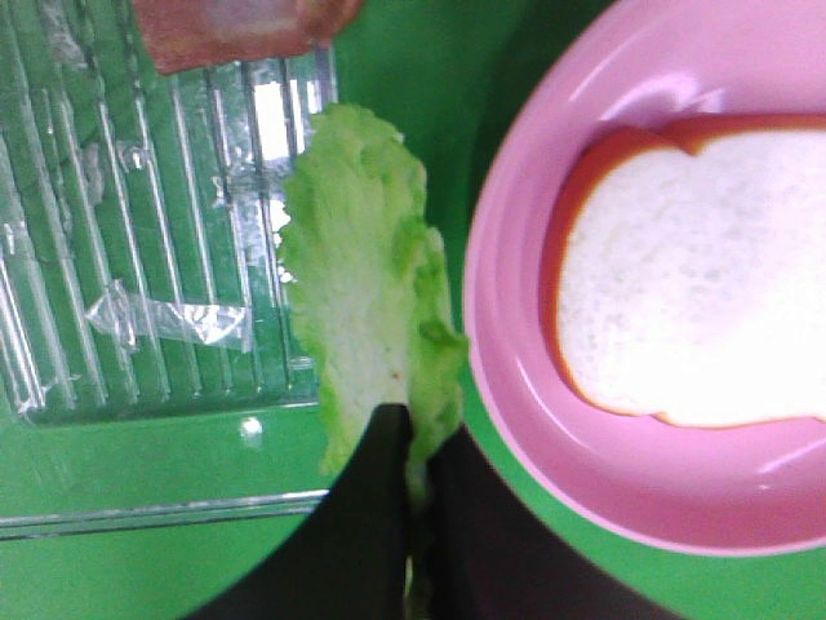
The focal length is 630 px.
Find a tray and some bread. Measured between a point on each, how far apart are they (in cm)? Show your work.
Tray: pixel (130, 231), depth: about 20.6 cm
Bread: pixel (697, 270), depth: about 19.4 cm
Gap across the image: about 17.7 cm
Depth gap = 20.6 - 19.4 = 1.2 cm
Straight-line distance = sqrt(gap across the image^2 + depth gap^2) = sqrt(17.7^2 + 1.2^2) = 17.7 cm
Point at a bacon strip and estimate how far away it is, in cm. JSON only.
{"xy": [244, 27], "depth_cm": 18.4}
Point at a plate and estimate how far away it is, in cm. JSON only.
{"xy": [516, 336], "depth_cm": 21.1}
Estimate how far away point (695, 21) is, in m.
0.178
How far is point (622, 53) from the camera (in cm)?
17.7
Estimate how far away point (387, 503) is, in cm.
8.3
